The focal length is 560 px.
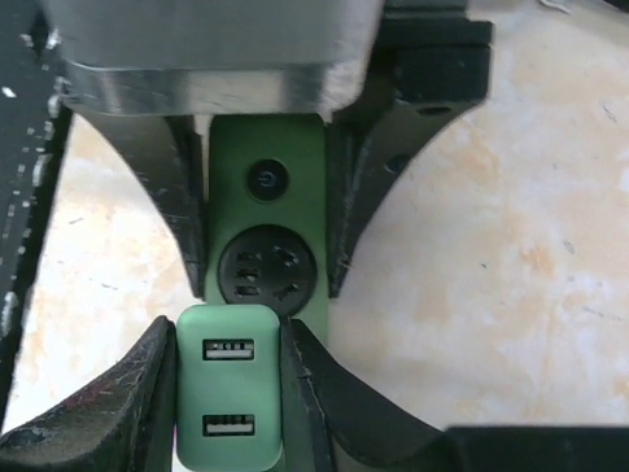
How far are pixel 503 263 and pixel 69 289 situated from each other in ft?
0.605

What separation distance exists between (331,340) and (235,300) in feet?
0.169

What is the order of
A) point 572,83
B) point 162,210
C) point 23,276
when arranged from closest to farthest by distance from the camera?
point 162,210 → point 23,276 → point 572,83

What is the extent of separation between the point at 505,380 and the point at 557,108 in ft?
0.389

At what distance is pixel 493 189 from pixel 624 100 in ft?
0.229

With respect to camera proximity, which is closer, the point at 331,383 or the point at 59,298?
the point at 331,383

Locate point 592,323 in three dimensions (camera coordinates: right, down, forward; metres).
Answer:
(0.113, 0.036, 0.243)

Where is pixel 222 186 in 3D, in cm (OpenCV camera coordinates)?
(-3.5, -1.9, 20.9)

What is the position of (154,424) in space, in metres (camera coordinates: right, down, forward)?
(-0.027, 0.031, 0.090)

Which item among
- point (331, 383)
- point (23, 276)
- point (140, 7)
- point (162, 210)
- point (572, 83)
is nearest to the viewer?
point (140, 7)

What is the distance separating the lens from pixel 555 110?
25.6cm

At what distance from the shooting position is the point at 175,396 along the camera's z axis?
0.128 m

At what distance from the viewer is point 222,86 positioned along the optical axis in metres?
0.075

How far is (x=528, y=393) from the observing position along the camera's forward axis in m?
0.237

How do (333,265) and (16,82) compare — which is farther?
(16,82)

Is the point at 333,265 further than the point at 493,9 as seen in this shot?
No

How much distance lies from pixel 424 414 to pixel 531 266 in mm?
76

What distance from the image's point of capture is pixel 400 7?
123 millimetres

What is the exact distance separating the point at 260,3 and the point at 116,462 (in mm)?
56

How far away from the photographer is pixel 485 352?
0.238 meters

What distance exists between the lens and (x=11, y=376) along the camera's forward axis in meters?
0.223

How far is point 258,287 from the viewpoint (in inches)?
8.05

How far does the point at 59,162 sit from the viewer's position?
0.779 feet
